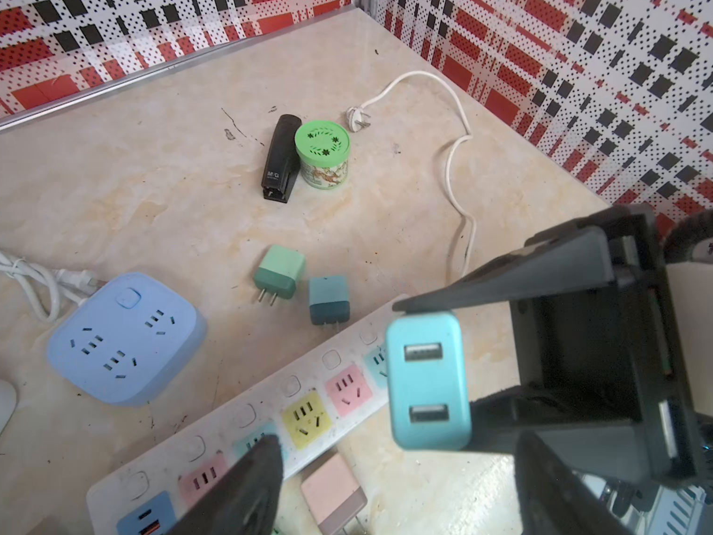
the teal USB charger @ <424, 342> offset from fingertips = right 0.9 centimeters / up 2.3 centimeters / forward 2.0 centimeters
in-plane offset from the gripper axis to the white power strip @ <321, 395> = left 6.8 centimeters / down 13.7 centimeters
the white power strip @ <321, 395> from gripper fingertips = 21.5 centimeters
